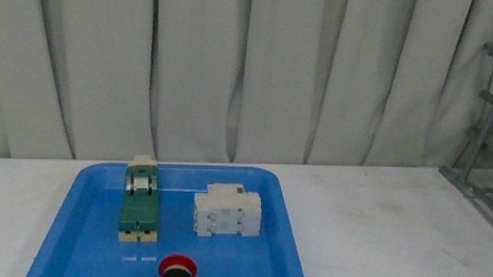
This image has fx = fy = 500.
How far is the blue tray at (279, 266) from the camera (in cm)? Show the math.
True span: about 26.2 cm
Edge pixels: (40, 253), (299, 261)
Span in the image = sqrt((299 - 40)^2 + (261 - 253)^2) = 259 px
Depth = focal length * true span / span in the image = 500 * 26.2 / 259 = 50.6 cm
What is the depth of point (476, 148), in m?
0.67
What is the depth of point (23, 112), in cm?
69.0
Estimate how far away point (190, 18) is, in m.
0.61
